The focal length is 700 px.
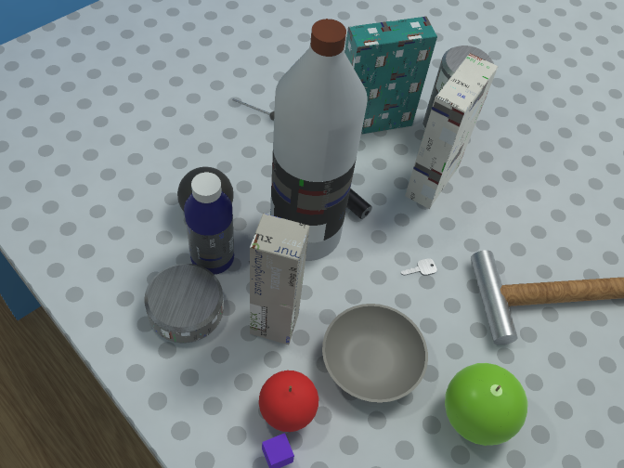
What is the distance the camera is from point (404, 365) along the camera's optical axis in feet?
2.518

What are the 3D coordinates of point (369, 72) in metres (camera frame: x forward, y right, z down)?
(0.858, 0.070, -0.197)

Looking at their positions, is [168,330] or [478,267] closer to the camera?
[168,330]

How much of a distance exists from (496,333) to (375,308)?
5.37 inches

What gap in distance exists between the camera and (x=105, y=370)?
0.746m

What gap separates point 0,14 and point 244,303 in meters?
0.546

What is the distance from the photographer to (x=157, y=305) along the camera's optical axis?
2.473 feet

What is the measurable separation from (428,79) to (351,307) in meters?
0.412

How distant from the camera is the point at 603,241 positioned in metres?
0.886

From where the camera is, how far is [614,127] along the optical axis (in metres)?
0.996

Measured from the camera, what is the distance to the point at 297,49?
103.7 cm

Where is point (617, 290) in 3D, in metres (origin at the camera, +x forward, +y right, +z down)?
(0.821, 0.354, 0.065)

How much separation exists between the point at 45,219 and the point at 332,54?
17.20 inches

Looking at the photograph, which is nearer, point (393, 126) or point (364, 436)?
point (364, 436)

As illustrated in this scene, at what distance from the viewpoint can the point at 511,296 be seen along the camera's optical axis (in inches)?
31.70

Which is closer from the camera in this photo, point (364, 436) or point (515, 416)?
point (515, 416)

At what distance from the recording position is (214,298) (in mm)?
763
